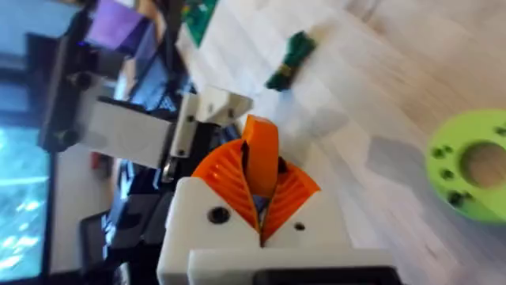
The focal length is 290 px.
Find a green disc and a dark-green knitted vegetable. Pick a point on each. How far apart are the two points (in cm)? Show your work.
Green disc: pixel (477, 127), depth ≈ 23.6 cm
Dark-green knitted vegetable: pixel (301, 43), depth ≈ 41.9 cm
Offset in the image plane ≈ 17.2 cm
Depth offset = 41.9 - 23.6 = 18.3 cm
Straight-line distance = √(offset in the image plane² + depth offset²) = √(17.2² + 18.3²) = 25.1 cm
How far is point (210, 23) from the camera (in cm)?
71.2
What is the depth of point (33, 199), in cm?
245.3
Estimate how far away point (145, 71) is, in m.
0.956
